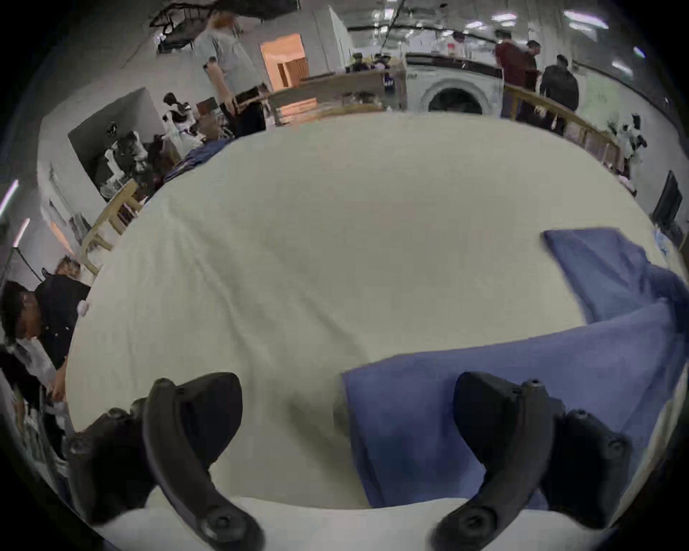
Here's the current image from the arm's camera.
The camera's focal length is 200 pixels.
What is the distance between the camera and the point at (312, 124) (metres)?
The depth is 0.558m.
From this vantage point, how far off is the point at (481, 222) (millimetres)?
I'd say 177mm.
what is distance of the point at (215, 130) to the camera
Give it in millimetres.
Estimated at 2661mm.
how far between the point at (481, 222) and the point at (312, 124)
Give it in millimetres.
Approximately 642mm.
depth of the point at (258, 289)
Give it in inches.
Around 6.6in.
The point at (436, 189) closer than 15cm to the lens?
no
